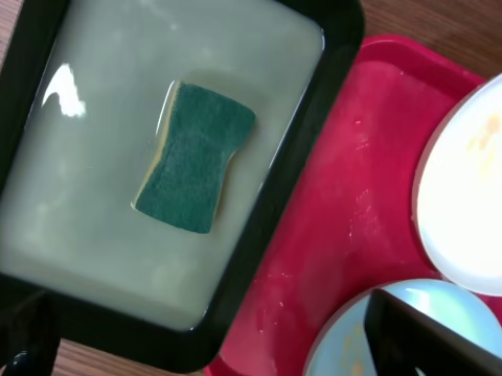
Q1. Is the red tray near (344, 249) right of the gripper or left of it?
A1. right

Q2. Am I, at my fingertips, closer than 20 cm to the sponge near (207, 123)?
A2. Yes

Q3. How much more must the gripper move forward for its fingers to be level with the red tray? Answer in cm. No need to be exact. Just the number.
A3. 15

